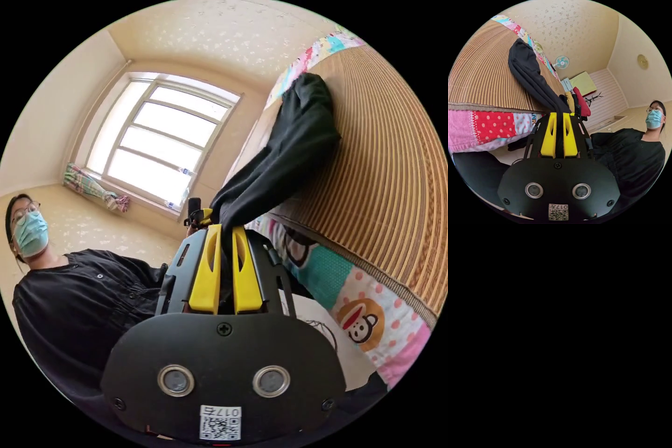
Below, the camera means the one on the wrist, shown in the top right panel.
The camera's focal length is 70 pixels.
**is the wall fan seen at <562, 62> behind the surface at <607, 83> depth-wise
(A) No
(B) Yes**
(A)

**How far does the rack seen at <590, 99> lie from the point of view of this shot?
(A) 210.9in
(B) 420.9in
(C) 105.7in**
(C)

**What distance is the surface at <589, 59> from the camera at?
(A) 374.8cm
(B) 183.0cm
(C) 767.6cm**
(B)

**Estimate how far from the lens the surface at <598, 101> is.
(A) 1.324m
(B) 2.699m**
(B)

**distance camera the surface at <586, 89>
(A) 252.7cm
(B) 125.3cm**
(A)

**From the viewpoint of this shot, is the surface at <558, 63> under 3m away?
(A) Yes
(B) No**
(A)

